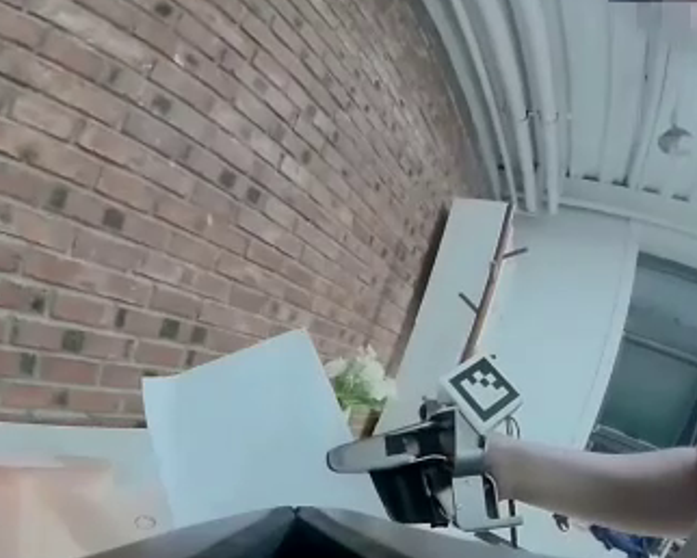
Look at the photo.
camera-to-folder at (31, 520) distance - 0.20 m.
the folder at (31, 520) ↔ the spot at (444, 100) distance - 1.98 m.
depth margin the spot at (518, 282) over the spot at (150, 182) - 1.97 m.
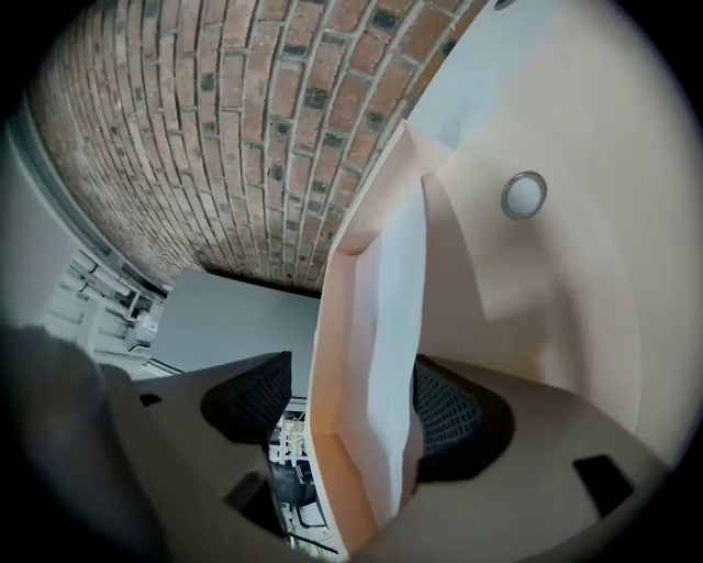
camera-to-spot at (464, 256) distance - 0.10 m.
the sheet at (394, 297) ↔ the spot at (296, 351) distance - 0.70 m.
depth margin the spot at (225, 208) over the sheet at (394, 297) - 0.27 m.
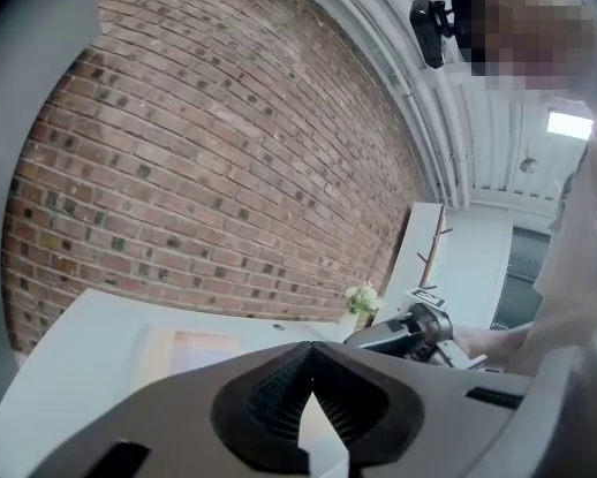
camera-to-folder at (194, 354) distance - 0.35 m.
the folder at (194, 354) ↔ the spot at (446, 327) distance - 0.53 m.
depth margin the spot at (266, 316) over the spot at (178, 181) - 0.27 m.
